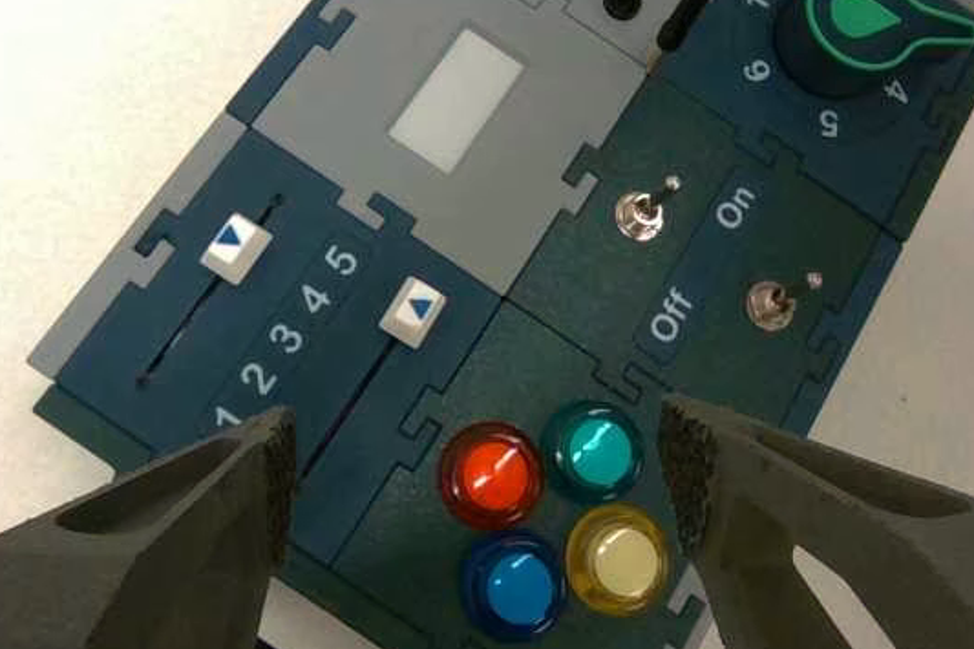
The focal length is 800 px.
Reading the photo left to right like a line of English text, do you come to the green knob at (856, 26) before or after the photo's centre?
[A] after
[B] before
[A]
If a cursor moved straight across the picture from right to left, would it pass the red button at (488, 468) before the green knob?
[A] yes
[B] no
[B]
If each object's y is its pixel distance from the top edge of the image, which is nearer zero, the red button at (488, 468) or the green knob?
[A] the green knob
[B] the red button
[A]
